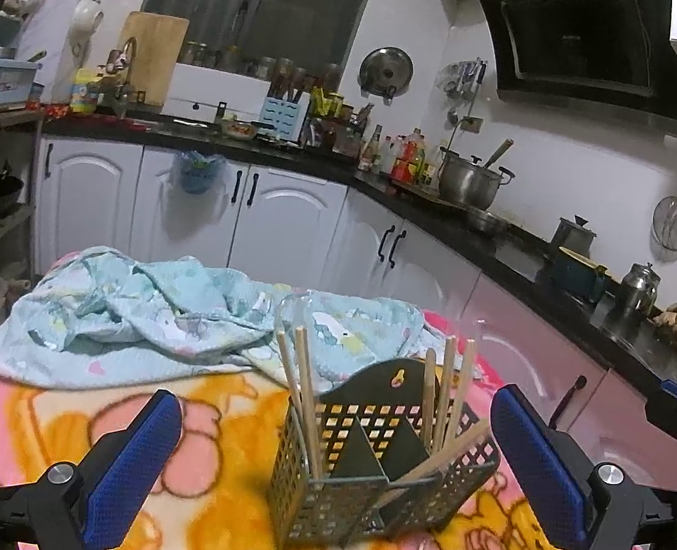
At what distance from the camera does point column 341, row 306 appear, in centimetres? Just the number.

71

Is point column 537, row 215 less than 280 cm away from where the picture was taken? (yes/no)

yes

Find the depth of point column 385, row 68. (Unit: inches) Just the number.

71

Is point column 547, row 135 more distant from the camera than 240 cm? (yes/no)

no

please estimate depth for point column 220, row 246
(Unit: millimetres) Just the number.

1442

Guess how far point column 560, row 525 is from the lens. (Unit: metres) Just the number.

0.06

